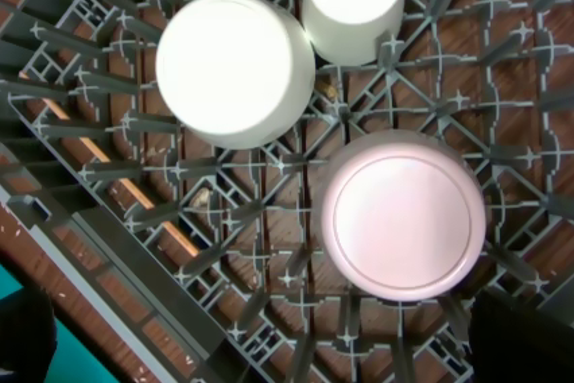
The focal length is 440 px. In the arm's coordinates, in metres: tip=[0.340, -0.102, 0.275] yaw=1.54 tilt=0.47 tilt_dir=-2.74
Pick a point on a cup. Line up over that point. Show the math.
Cup: at (235, 57)
Where the gripper would land: (322, 201)
Gap right in the image ≈ -0.059 m
Gap up in the image ≈ 0.096 m
Image right, in the arm's axes = (cos(yaw), sin(yaw)) = (cos(1.54), sin(1.54)) = (0.031, 1.000)
Image up, in the arm's axes = (-sin(yaw), cos(yaw)) = (-1.000, 0.031)
Move = gap right × image right + gap up × image up = -0.059 × (0.031, 1.000) + 0.096 × (-1.000, 0.031) = (-0.098, -0.056) m
New position = tip + move = (0.340, -0.102) + (-0.098, -0.056) = (0.242, -0.158) m
Length of the move = √((-0.098)² + (-0.056)²) = 0.113 m
Lined up before moving (within 0.02 m)? 0.113 ≥ 0.02, so no
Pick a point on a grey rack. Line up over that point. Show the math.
Grey rack: at (217, 297)
Where the gripper would land: (322, 201)
Gap right in the image ≈ -0.097 m
Gap up in the image ≈ -0.097 m
Image right, in the arm's axes = (cos(yaw), sin(yaw)) = (cos(1.54), sin(1.54)) = (0.031, 1.000)
Image up, in the arm's axes = (-sin(yaw), cos(yaw)) = (-1.000, 0.031)
Move = gap right × image right + gap up × image up = -0.097 × (0.031, 1.000) + (-0.097) × (-1.000, 0.031) = (0.094, -0.100) m
New position = tip + move = (0.340, -0.102) + (0.094, -0.100) = (0.434, -0.202) m
Length of the move = √(0.094² + (-0.100)²) = 0.137 m
Lined up before moving (within 0.02 m)? 0.137 ≥ 0.02, so no
